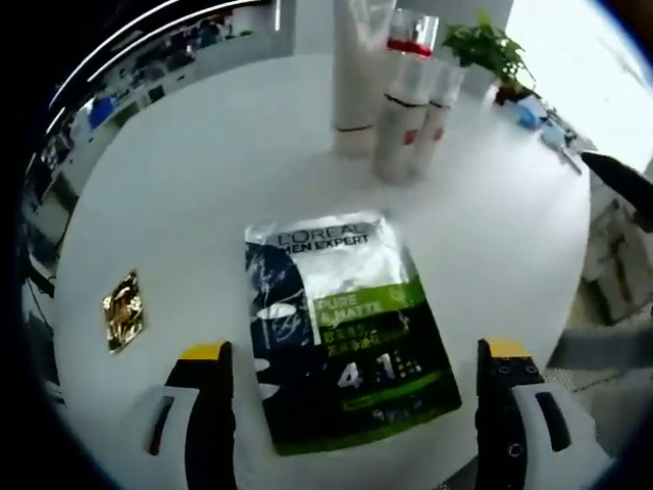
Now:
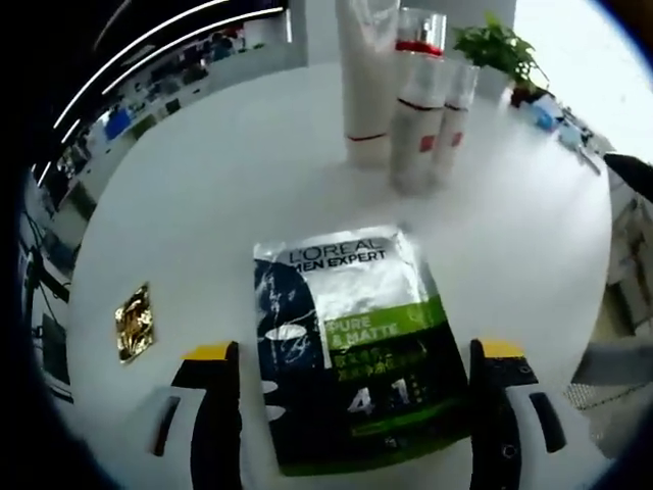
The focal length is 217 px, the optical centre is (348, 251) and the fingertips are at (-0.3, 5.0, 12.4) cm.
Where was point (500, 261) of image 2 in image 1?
[476, 249]
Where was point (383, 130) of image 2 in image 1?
[369, 122]
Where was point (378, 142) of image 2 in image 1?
[363, 133]
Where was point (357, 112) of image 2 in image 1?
[346, 106]
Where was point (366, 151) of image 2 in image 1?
[352, 141]
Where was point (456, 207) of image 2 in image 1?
[435, 197]
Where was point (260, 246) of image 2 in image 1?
[251, 230]
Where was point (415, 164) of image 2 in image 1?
[398, 156]
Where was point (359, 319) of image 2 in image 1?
[346, 297]
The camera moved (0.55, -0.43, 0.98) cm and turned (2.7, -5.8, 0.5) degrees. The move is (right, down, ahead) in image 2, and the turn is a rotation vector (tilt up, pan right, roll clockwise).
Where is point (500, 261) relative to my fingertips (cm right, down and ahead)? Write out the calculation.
Same point in image 1: (476, 249)
Lens distortion: too large to triangulate
Depth ≈ 14.5 cm
Right of the camera ≈ 12.3 cm
Down from the camera ≈ 0.9 cm
From the fingertips = (right, down, depth) - fingertips = (12.3, 0.9, 14.5) - (-0.3, 5.0, 12.4) = (12.6, -4.1, 2.1) cm
Would closing now pinch that exact spot? no
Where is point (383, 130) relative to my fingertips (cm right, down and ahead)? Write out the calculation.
Same point in image 1: (369, 122)
Lens distortion: too large to triangulate
Depth ≈ 18.0 cm
Right of the camera ≈ 3.2 cm
Down from the camera ≈ -11.4 cm
From the fingertips = (right, down, depth) - fingertips = (3.2, -11.4, 18.0) - (-0.3, 5.0, 12.4) = (3.5, -16.4, 5.6) cm
Would closing now pinch that exact spot? no
